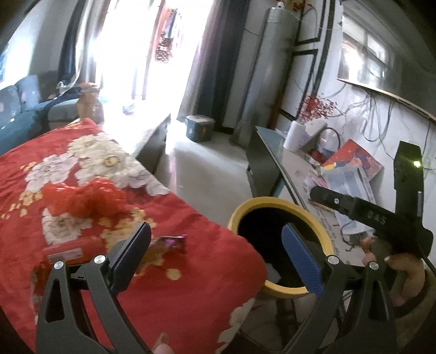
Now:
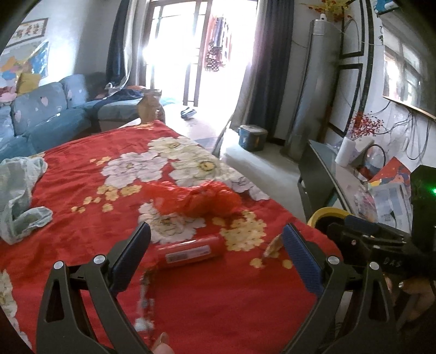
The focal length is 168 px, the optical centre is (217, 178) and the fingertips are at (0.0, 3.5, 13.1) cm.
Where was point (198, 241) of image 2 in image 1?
[73, 242]
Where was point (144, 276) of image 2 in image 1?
[32, 274]
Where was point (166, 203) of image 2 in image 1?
[57, 205]
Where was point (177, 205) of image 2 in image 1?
[65, 206]
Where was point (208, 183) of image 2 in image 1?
[92, 181]
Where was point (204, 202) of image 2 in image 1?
[86, 202]
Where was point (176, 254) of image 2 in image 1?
[55, 255]
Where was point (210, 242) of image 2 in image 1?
[85, 244]
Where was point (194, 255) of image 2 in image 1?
[70, 257]
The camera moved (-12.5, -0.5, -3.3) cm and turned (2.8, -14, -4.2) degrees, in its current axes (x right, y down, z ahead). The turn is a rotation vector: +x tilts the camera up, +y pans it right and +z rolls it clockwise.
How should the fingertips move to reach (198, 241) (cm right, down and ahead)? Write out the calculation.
Match in image 1: (73, 242)
Lens distortion: too large to triangulate
Depth ≈ 21.3 cm
Right of the camera ≈ -2.5 cm
Down from the camera ≈ 8.3 cm
From the fingertips = (right, down, depth) - fingertips = (-2.5, 8.3, 21.3) - (0.0, 3.5, 13.1) = (-2.5, 4.8, 8.2) cm
Between the fingers? no
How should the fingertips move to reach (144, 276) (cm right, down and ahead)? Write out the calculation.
Match in image 1: (32, 274)
Lens distortion: too large to triangulate
Depth ≈ 17.4 cm
Right of the camera ≈ -9.4 cm
Down from the camera ≈ 12.5 cm
From the fingertips = (right, down, depth) - fingertips = (-9.4, 12.5, 17.4) - (0.0, 3.5, 13.1) = (-9.4, 9.0, 4.3) cm
Between the fingers? no
